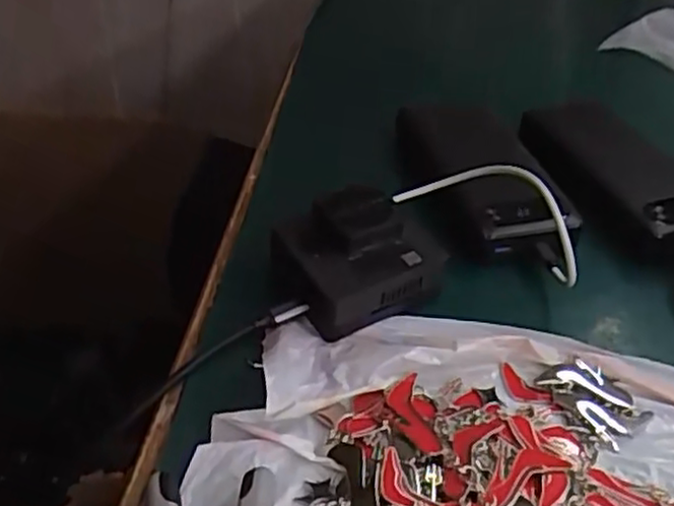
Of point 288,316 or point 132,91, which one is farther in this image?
point 132,91

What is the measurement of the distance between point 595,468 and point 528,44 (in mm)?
516

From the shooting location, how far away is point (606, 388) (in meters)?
0.36

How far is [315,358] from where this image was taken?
35.7 centimetres

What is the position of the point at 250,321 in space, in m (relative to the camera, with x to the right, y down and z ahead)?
(-0.046, 0.036, 0.376)

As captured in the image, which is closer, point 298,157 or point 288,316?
point 288,316

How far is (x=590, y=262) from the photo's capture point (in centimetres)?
44.2

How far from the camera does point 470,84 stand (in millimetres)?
828

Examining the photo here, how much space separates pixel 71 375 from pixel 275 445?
781 mm

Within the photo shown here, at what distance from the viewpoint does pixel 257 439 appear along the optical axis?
323mm

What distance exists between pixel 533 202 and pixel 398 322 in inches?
4.55

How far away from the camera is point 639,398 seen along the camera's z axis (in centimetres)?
35.4

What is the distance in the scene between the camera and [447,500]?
29.9 cm

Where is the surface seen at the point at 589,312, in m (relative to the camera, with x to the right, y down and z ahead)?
(0.154, 0.036, 0.433)

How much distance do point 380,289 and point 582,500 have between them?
0.456 feet

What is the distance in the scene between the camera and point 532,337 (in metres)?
0.38

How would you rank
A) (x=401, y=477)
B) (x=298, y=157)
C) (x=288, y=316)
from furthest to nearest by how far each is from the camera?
(x=298, y=157)
(x=288, y=316)
(x=401, y=477)

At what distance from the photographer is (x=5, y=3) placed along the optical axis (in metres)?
1.02

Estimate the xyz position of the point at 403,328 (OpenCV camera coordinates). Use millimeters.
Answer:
(36, 41, 386)

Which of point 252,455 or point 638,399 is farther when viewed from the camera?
point 638,399

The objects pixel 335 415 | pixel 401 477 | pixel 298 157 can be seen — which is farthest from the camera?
pixel 298 157

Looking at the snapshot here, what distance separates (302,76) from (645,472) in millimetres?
634
